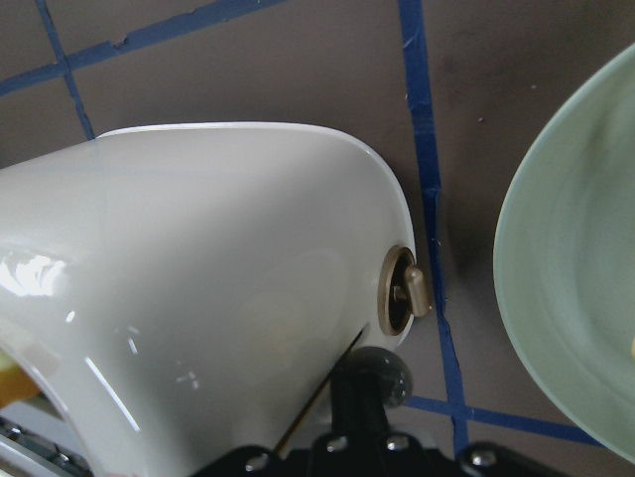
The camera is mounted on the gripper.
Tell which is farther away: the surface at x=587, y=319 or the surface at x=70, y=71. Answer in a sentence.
The surface at x=70, y=71 is further away.
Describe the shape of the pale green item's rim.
Round and curved
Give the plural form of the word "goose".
Geese
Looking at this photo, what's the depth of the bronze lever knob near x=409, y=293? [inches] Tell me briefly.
Looks like 7.7 inches.
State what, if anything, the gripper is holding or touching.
It seems to be at the white container, but a firm grip isn't clear
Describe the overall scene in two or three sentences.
A glossy white container with a bronze-coloured knob on its side sits on a dark brown surface marked with blue lines. Part of a pale green dish shows at the right edge. Black gripper hardware with metal screws is visible at the bottom of the view.
